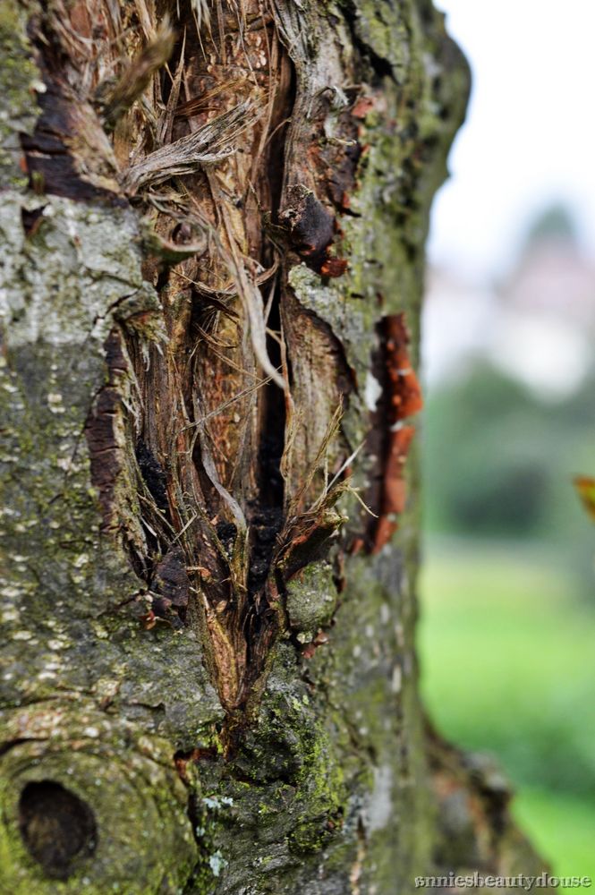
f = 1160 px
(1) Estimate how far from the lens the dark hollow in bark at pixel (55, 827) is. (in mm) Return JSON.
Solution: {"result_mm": 383}
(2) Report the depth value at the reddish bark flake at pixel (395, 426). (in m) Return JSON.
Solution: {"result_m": 0.50}
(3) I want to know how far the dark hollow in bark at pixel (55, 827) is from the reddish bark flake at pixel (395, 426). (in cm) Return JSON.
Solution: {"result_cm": 21}
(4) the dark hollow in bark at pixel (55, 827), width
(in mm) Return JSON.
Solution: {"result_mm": 31}
